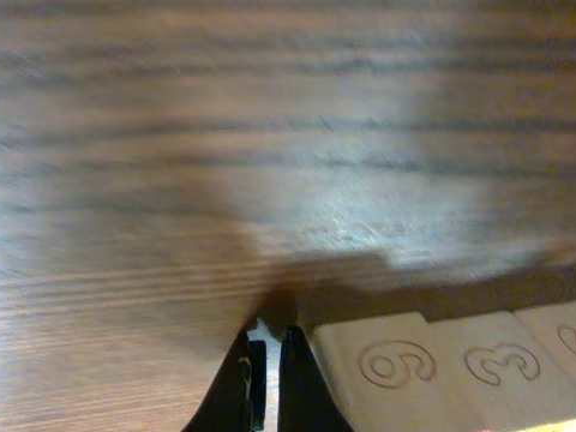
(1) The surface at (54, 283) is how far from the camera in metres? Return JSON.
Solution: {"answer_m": 0.070}
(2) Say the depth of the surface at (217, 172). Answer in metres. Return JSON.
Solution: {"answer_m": 0.064}
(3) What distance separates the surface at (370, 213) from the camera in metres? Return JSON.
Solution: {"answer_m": 0.078}
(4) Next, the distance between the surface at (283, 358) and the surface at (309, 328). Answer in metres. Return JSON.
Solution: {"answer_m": 0.017}
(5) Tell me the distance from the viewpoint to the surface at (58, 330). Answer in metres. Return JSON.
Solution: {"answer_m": 0.077}
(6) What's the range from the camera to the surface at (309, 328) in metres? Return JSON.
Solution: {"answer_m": 0.098}
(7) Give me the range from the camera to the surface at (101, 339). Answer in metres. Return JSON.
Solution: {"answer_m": 0.082}
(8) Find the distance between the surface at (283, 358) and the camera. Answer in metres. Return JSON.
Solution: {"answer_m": 0.082}
